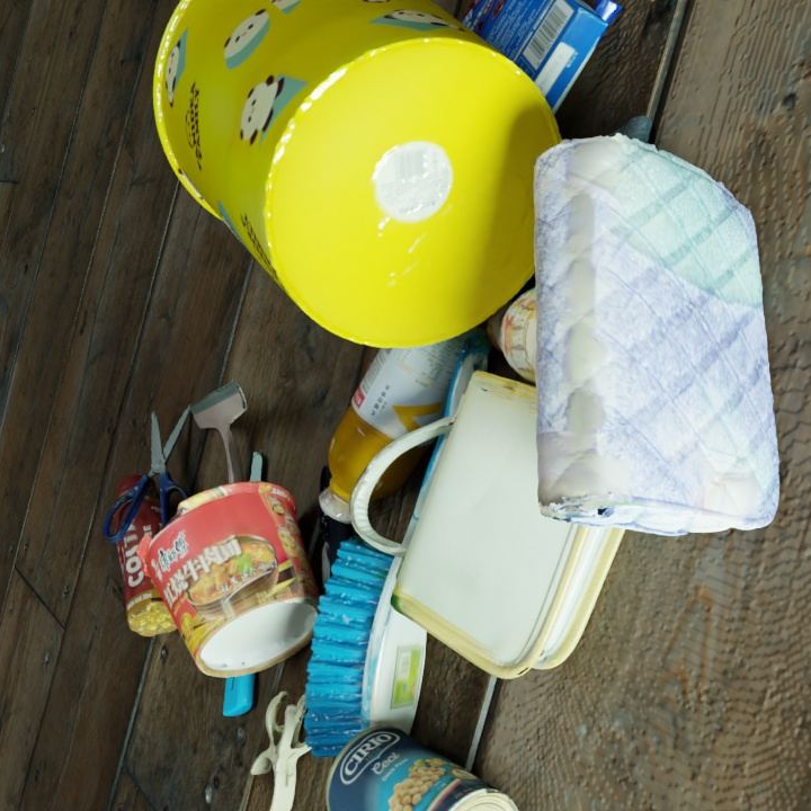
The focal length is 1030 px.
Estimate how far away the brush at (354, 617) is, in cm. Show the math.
Edges: (473, 331), (393, 727)
Real span across the view ≈ 28.1 cm
Span in the image = √((473 - 393)² + (727 - 331)²) = 404 px
Depth = focal length · real span / span in the image = 1030 · 28.1 / 404 = 71.6 cm
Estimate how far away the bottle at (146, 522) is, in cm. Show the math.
Edges: (129, 475), (151, 637)
Real span across the view ≈ 16.8 cm
Span in the image = √((151 - 129)² + (637 - 475)²) = 163 px
Depth = focal length · real span / span in the image = 1030 · 16.8 / 163 = 106.2 cm
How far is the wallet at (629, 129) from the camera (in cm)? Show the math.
Edges: (653, 125), (523, 288)
Real span across the view ≈ 13.4 cm
Span in the image = √((653 - 523)² + (288 - 125)²) = 208 px
Depth = focal length · real span / span in the image = 1030 · 13.4 / 208 = 66.4 cm
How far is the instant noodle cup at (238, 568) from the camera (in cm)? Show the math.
Edges: (201, 491), (261, 671)
Real span across the view ≈ 15.3 cm
Span in the image = √((261 - 201)² + (671 - 491)²) = 190 px
Depth = focal length · real span / span in the image = 1030 · 15.3 / 190 = 82.9 cm
